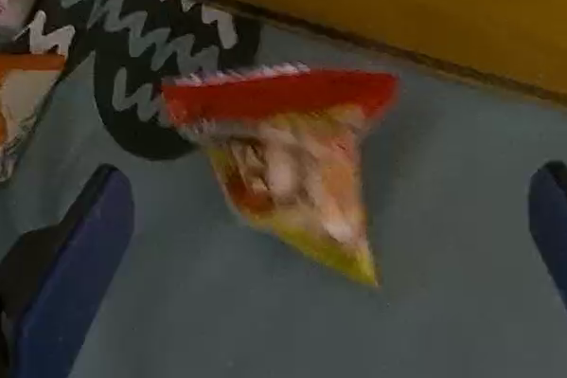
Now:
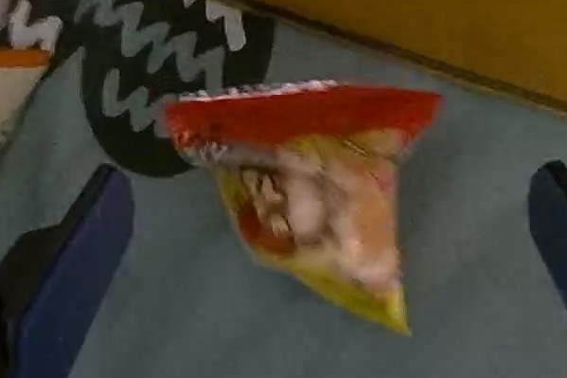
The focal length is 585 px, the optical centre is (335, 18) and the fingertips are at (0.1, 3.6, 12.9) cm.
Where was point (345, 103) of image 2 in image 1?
[316, 86]
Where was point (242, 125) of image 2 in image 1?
[229, 104]
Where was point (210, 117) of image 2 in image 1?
[202, 98]
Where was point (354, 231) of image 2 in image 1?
[324, 192]
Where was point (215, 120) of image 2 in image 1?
[206, 101]
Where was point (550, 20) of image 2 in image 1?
[494, 12]
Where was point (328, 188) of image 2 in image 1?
[302, 155]
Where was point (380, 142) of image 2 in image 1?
[344, 116]
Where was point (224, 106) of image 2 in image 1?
[214, 89]
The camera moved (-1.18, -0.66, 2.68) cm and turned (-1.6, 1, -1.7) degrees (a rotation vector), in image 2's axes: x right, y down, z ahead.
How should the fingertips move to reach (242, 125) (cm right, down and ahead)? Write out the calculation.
Same point in image 1: (229, 104)
Lens distortion: small
Corrected for the turn = (229, 104) rotated by (1.6, -1, 1.7) degrees = (217, 84)
Disparity in y = 84 - 125 = -41 px
Pixels from centre = 84 - 18 = 66 px
Depth = (focal length * move down - pixels from centre * move ahead) / disparity = (585 * (-0.66) - 66 * 2.68) / (-41) = (-386.1 - 176.88) / (-41) = -562.98 / (-41) = 13.7 cm
Right of the camera = (x - centre x) * depth / focal length = (242 - 335) * 13.7 / 585 = -2.2 cm
Down from the camera = (y - centre y) * depth / focal length = (125 - 18) * 13.7 / 585 = 2.5 cm
From the fingertips = (right, down, depth) - fingertips = (-2.2, 2.5, 13.7) - (0.1, 3.6, 12.9) = (-2.3, -1.1, 0.8) cm
Between the fingers? maybe
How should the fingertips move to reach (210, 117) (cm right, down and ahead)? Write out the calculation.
Same point in image 1: (202, 98)
Lens distortion: small
Corrected for the turn = (202, 98) rotated by (1.6, -1, 1.7) degrees = (190, 78)
Disparity in y = 78 - 117 = -39 px
Pixels from centre = 78 - 18 = 60 px
Depth = (focal length * move down - pixels from centre * move ahead) / disparity = (585 * (-0.66) - 60 * 2.68) / (-39) = (-386.1 - 160.8) / (-39) = -546.9 / (-39) = 14.0 cm
Right of the camera = (x - centre x) * depth / focal length = (210 - 335) * 14.0 / 585 = -3.0 cm
Down from the camera = (y - centre y) * depth / focal length = (117 - 18) * 14.0 / 585 = 2.4 cm
From the fingertips = (right, down, depth) - fingertips = (-3.0, 2.4, 14.0) - (0.1, 3.6, 12.9) = (-3.1, -1.2, 1.1) cm
Between the fingers? maybe
